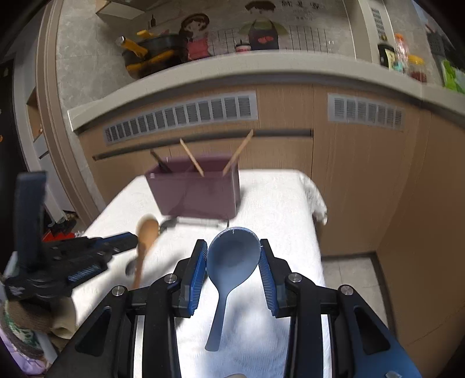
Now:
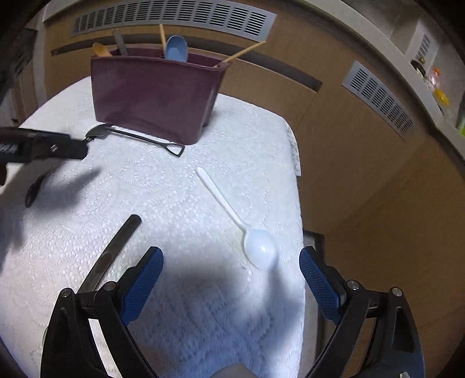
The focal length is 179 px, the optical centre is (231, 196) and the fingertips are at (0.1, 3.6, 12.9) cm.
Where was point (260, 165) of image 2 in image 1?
[282, 218]
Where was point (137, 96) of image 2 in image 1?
[187, 197]
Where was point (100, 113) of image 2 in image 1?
[164, 209]
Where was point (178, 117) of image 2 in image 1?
[218, 206]
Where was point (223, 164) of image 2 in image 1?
[255, 227]
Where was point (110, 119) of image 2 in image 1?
[172, 212]
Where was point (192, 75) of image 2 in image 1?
[216, 182]
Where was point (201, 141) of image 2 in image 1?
[238, 214]
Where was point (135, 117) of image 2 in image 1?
[189, 209]
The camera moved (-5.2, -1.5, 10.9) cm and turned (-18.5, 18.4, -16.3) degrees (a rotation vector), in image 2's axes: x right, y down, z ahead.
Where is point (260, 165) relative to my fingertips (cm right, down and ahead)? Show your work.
In image 1: (282, 218)
Lens distortion: small
Without the rotation = (282, 218) rotated by (18.5, -18.4, 16.3) degrees = (224, 165)
Shift in x = 224 - 260 = -36 px
Pixels from centre = 224 - 231 = -7 px
Depth = (focal length * move right - pixels from centre * move ahead) / shift = (179 * (-5.2) - (-7) * 10.9) / (-36) = (-930.8 - (-76.3)) / (-36) = -854.5 / (-36) = 23.7 cm
Right of the camera: about 4.0 cm
Down from the camera: about -4.3 cm
From the fingertips = (right, down, depth) - fingertips = (4.0, -4.3, 23.7) - (0.1, 3.6, 12.9) = (3.9, -7.9, 10.8) cm
Is that point where the fingertips would close? no
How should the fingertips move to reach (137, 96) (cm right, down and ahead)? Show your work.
In image 1: (187, 197)
Lens distortion: too large to triangulate
Depth by eye: about 16.8 cm
Right of the camera: about -11.3 cm
Down from the camera: about -12.0 cm
From the fingertips = (right, down, depth) - fingertips = (-11.3, -12.0, 16.8) - (0.1, 3.6, 12.9) = (-11.4, -15.6, 3.9) cm
Is that point where the fingertips would close? no
